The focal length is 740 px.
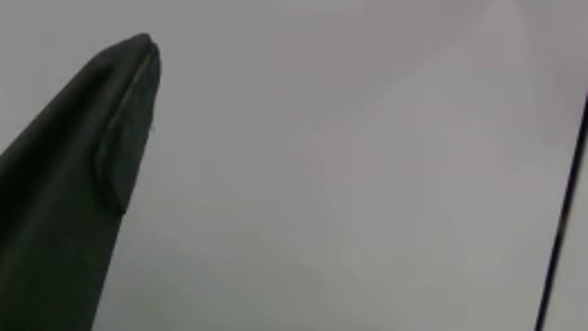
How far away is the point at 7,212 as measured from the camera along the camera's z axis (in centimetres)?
9.3

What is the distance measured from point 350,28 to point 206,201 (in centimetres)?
16.3

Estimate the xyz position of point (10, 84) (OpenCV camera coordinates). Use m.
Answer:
(-0.149, -0.045, 0.414)

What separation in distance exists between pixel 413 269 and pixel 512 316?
0.228ft

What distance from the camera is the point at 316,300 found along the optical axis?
1.599ft

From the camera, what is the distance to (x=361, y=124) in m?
0.361

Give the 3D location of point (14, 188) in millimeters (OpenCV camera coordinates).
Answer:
(-33, 2, 95)

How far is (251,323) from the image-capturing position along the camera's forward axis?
1.737 ft

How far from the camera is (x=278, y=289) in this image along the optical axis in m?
0.490

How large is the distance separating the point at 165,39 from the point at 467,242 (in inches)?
7.59

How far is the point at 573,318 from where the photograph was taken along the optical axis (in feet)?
1.415

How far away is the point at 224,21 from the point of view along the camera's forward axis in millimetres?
338

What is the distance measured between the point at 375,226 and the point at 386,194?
2.8 centimetres

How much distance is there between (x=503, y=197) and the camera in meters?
0.372

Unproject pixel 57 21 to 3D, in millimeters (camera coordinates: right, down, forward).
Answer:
(-113, -70, 368)

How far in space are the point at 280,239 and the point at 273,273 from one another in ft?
0.120

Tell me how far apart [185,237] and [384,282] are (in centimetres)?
12.4

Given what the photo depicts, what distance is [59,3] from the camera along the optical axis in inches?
14.11
